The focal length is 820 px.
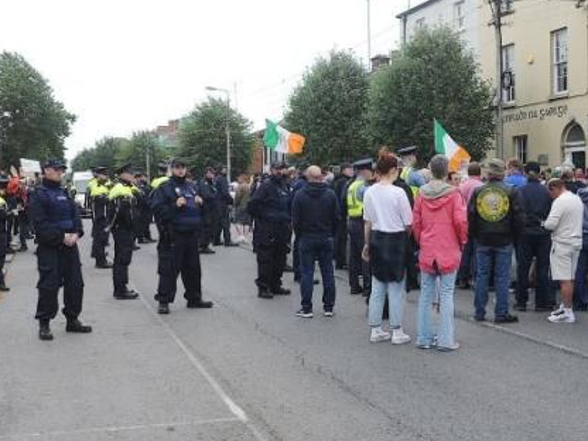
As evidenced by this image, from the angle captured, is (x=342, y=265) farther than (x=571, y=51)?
No

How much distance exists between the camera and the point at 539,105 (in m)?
30.1

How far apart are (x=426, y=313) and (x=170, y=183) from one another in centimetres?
410

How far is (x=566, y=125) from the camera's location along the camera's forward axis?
1123 inches

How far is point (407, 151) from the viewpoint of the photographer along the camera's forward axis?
1229 centimetres

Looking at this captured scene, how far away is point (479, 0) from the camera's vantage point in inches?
1332

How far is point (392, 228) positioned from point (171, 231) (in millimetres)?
3356

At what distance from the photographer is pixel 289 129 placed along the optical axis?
41.5 metres

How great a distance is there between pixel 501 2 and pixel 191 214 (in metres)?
22.6

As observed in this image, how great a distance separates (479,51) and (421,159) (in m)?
5.58

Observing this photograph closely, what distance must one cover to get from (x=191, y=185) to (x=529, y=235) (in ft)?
14.7

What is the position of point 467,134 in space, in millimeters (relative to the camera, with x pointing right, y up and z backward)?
(6439, 3186, -30971)

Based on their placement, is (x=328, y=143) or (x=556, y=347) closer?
(x=556, y=347)

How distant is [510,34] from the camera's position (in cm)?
3177

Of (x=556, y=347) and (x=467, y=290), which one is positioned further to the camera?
(x=467, y=290)

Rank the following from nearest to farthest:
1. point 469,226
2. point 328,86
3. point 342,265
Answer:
point 469,226
point 342,265
point 328,86

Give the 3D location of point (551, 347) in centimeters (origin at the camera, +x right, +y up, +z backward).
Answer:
(257, -126, -834)

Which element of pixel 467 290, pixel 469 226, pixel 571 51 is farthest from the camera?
pixel 571 51

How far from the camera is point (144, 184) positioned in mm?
22374

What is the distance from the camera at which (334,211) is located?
10.7 meters

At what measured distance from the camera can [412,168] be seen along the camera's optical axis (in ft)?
44.7

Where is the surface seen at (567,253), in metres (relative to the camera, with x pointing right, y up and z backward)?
(3.30, -0.40, -10.11)

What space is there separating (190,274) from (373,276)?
3105 mm
